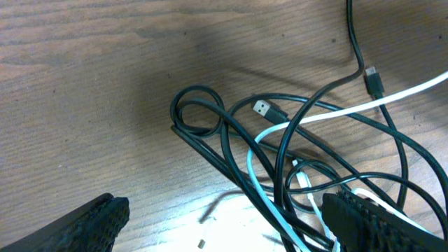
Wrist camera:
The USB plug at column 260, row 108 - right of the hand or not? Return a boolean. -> true
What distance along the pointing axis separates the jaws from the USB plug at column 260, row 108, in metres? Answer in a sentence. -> The axial distance from the jaws to the USB plug at column 260, row 108 is 0.123 metres.
